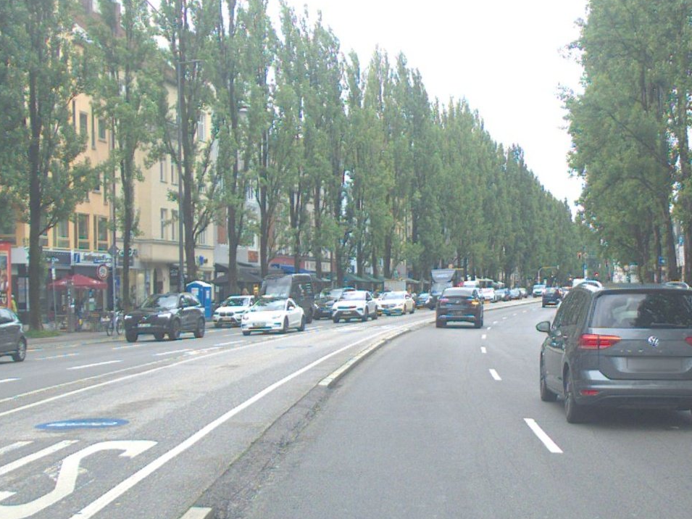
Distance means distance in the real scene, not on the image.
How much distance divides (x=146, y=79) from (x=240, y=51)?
9.11m

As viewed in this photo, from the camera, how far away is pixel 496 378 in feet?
67.2

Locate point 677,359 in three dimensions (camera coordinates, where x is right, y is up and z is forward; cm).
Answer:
(371, -107, 1293)

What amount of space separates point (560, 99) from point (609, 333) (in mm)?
37358

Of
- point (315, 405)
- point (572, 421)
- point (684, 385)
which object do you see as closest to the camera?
point (684, 385)

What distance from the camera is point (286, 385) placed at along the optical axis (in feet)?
57.7

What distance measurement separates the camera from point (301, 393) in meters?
16.0

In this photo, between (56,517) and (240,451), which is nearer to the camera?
(56,517)

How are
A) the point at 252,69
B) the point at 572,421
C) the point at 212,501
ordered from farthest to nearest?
the point at 252,69, the point at 572,421, the point at 212,501

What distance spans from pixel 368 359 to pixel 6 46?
2653cm

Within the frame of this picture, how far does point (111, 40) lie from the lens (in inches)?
2364

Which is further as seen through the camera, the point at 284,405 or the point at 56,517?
the point at 284,405

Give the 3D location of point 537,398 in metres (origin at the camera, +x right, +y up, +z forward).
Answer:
(2.78, -1.93, 16.89)

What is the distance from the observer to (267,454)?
10.7m

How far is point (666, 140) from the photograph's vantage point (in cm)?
4963

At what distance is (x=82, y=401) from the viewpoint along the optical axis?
15.8 metres

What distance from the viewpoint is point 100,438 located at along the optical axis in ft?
38.0

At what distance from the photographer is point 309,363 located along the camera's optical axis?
75.7ft

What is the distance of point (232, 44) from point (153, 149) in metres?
10.4

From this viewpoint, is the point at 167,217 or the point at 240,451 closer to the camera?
the point at 240,451

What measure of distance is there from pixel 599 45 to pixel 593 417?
41894 millimetres

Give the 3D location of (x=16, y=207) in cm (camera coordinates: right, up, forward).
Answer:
(-1434, 214, 5175)

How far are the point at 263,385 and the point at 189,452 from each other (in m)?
6.98
